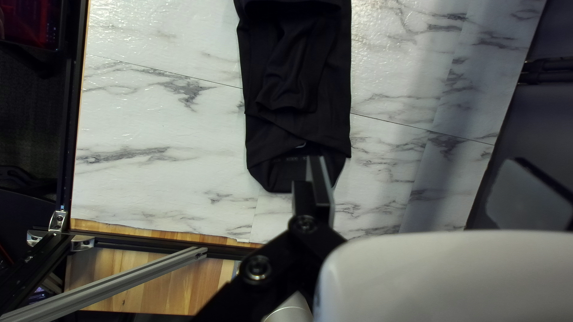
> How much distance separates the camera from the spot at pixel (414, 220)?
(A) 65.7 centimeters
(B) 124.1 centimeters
A
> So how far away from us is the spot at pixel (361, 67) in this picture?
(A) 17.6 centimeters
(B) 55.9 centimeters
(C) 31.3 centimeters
B
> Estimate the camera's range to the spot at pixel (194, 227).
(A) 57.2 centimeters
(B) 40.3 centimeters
A
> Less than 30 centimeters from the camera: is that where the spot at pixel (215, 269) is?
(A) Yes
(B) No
B
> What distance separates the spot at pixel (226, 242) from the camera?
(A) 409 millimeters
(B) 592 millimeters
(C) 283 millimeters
B
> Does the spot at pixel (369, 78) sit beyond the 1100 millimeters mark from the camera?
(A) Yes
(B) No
B
